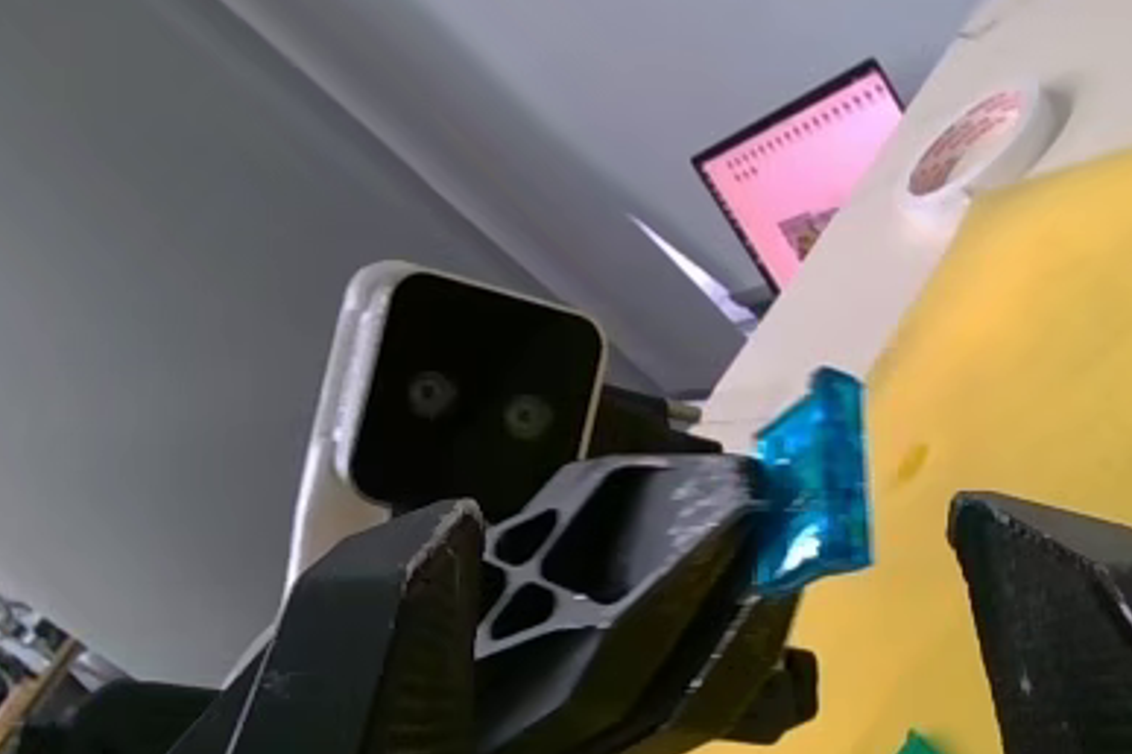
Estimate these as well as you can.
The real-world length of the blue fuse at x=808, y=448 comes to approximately 0.018 m.
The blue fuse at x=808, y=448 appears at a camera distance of 0.101 m.
